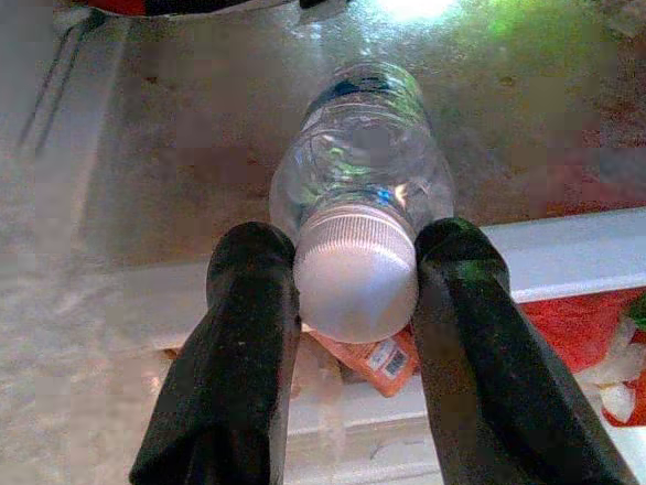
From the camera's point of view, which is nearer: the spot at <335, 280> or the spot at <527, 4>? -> spot at <335, 280>
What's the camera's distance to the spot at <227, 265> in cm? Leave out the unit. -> 7.9
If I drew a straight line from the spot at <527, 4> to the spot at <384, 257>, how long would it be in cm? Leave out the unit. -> 37.5
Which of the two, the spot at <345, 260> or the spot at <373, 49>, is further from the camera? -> spot at <373, 49>
